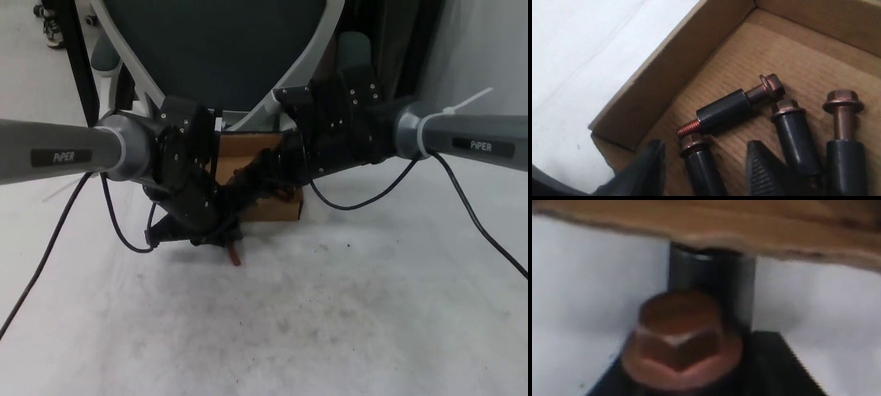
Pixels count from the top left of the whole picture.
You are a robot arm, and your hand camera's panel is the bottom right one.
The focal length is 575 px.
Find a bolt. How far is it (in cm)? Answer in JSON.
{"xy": [682, 354], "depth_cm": 9.3}
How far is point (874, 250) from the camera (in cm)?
10.7
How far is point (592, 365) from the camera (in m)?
0.114
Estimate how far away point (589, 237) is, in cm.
11.1
